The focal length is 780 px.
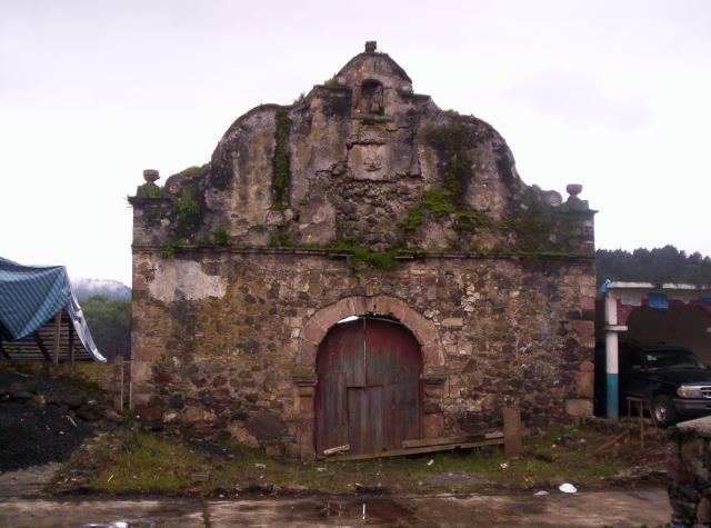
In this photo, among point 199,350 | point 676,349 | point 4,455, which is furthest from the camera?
point 676,349

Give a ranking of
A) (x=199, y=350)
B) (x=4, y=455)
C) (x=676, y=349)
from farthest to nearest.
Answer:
(x=676, y=349) > (x=199, y=350) > (x=4, y=455)

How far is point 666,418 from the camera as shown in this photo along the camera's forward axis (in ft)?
45.1

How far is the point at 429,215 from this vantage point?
13.0 meters

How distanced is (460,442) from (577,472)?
6.50ft

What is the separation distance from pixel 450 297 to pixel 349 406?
2.43 meters

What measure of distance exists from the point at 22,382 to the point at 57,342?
5.88 ft

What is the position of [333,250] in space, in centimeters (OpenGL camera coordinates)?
(-35, 22, -1257)

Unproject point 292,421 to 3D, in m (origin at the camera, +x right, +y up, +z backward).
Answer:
(-0.99, -2.48, -12.25)

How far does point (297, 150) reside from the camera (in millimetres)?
12867

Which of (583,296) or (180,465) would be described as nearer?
(180,465)

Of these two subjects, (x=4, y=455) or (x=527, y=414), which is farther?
(x=527, y=414)

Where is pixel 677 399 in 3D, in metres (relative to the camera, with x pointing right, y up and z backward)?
(5.53, -2.33, -13.39)

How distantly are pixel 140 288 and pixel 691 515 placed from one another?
28.8 feet

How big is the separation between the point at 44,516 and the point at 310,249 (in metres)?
6.04

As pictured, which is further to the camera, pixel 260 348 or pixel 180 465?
pixel 260 348

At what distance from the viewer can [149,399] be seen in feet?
39.7

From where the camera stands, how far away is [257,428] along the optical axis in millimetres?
12234

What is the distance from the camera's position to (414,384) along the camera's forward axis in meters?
12.8

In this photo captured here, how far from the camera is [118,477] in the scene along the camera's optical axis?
9.32 meters

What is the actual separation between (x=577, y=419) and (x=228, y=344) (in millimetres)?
5915

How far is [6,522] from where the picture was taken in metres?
7.34

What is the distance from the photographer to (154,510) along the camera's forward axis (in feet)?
27.0
